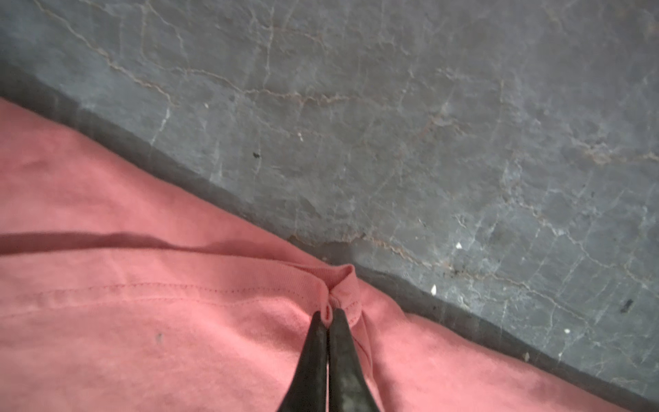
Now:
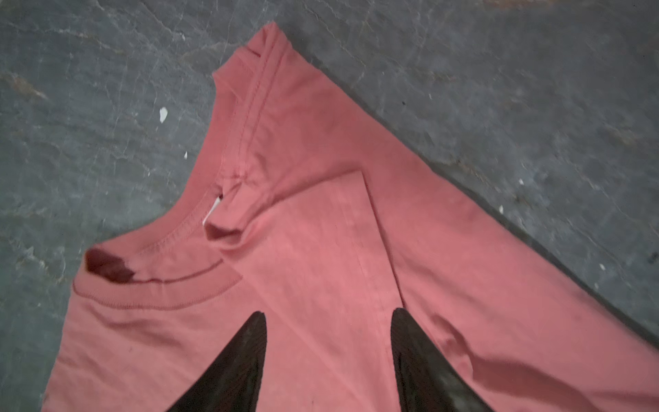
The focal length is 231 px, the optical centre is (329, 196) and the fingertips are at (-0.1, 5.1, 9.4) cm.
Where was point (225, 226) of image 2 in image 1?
out of view
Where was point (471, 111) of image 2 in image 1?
[373, 150]
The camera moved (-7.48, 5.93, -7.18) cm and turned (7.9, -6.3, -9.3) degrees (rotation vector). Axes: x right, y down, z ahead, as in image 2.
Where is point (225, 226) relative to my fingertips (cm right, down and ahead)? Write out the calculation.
Same point in image 1: out of view, so can't triangulate
Estimated depth ~ 16.9 cm
Right of the camera = (x - centre x) * depth / focal length = (225 - 329) * 16.9 / 231 = -7.6 cm
Down from the camera = (y - centre y) * depth / focal length = (226 - 196) * 16.9 / 231 = 2.2 cm
From the fingertips = (right, down, depth) - fingertips = (-7.6, 2.2, 16.9) - (-0.1, 5.1, 9.4) = (-7.5, -2.9, 7.5) cm
Between the fingers? no
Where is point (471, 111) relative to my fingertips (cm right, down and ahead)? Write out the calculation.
Same point in image 1: (373, 150)
Lens distortion: small
Without the rotation = (373, 150) rotated by (-7.9, 6.3, 9.3) degrees = (403, 191)
Disparity in y = 191 - 111 = 80 px
Pixels from centre = 191 - 196 = -5 px
Depth = (focal length * move down - pixels from centre * move ahead) / disparity = (231 * 5.93 - (-5) * (-7.18)) / 80 = (1369.83 - 35.9) / 80 = 1333.93 / 80 = 16.7 cm
Right of the camera ~ 10.4 cm
Down from the camera ~ -5.7 cm
From the fingertips = (right, down, depth) - fingertips = (10.4, -5.7, 16.7) - (-0.1, 5.1, 9.4) = (10.5, -10.8, 7.3) cm
Between the fingers? no
